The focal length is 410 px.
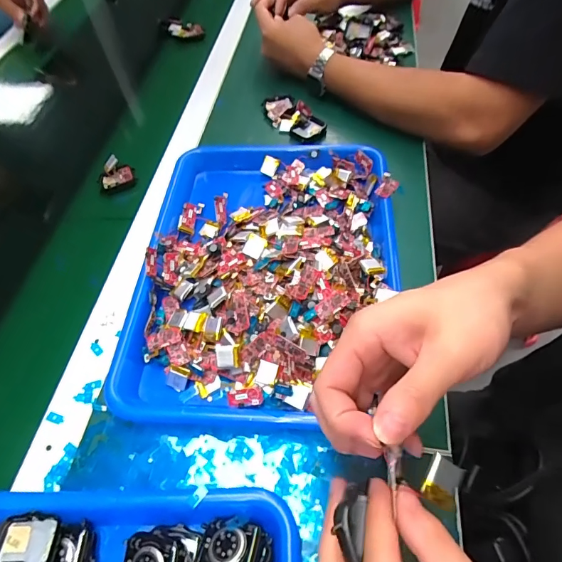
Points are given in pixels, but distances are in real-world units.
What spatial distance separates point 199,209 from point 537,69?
1.293 feet

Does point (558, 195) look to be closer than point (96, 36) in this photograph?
Yes

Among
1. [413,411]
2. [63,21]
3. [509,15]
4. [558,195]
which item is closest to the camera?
[413,411]

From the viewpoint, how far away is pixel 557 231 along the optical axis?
0.318 meters

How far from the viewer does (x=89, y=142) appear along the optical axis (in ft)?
4.338

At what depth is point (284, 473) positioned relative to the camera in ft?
1.029

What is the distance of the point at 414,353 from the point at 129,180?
1.407 ft

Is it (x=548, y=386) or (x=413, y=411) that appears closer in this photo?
(x=413, y=411)

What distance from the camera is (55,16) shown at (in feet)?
3.423

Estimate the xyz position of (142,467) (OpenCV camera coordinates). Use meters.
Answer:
(-0.110, 0.148, 0.321)

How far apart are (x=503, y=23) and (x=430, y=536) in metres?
0.478

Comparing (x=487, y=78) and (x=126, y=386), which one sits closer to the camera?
(x=126, y=386)

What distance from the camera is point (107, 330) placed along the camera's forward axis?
0.396m

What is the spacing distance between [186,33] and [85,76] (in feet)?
1.995

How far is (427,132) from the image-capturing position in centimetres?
50.2

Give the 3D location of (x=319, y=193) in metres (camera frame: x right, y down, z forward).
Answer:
(0.043, -0.100, 0.463)

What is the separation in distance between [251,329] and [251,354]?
0.074 ft

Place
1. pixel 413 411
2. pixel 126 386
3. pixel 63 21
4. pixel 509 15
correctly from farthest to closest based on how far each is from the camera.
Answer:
1. pixel 63 21
2. pixel 509 15
3. pixel 126 386
4. pixel 413 411

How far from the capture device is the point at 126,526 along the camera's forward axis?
0.297 metres

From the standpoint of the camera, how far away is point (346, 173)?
0.460 metres

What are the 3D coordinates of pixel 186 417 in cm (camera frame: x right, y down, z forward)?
(-7.4, 10.7, 31.8)

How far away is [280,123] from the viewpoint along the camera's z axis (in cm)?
55.0

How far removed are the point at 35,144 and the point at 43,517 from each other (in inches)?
52.44
